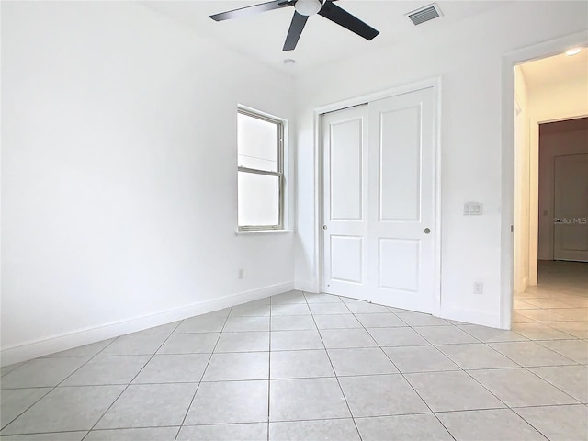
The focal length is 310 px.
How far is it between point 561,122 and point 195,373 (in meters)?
8.22

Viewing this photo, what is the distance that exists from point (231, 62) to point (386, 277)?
295cm

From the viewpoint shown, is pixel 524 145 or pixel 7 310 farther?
pixel 524 145

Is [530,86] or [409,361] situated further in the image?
[530,86]

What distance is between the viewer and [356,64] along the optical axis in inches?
142

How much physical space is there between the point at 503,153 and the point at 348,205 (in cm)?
164

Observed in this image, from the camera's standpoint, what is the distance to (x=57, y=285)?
225cm

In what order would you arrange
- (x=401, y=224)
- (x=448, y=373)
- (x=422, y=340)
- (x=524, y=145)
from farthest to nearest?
(x=524, y=145) > (x=401, y=224) > (x=422, y=340) > (x=448, y=373)

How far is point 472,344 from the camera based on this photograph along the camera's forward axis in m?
2.38

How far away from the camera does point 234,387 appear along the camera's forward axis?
179 cm

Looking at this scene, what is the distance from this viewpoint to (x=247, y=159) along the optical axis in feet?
12.3

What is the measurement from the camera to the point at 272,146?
161 inches

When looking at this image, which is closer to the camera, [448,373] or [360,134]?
[448,373]

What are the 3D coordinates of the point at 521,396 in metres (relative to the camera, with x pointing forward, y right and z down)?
(1.68, 1.23, 0.95)

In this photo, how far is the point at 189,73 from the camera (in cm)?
305

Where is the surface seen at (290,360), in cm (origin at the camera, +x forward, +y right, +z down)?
(212, -2, 95)

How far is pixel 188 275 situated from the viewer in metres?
3.06

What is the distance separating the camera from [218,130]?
3301 mm

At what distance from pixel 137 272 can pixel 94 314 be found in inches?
17.2

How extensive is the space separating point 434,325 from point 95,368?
2.68 meters

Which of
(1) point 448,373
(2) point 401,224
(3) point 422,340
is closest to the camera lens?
(1) point 448,373

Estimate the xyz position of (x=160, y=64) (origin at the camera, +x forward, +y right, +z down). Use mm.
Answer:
(2830, -1214, -1415)

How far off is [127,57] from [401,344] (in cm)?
322
